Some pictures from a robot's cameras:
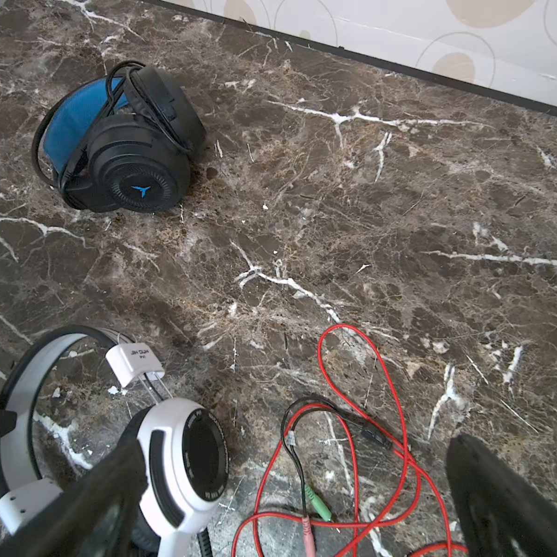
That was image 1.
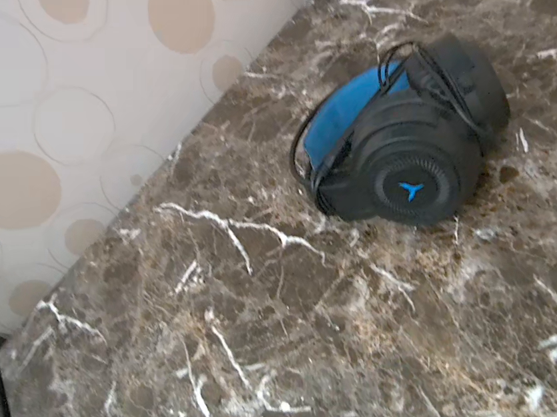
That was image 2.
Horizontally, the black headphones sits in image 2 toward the right.
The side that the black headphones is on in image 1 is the left.
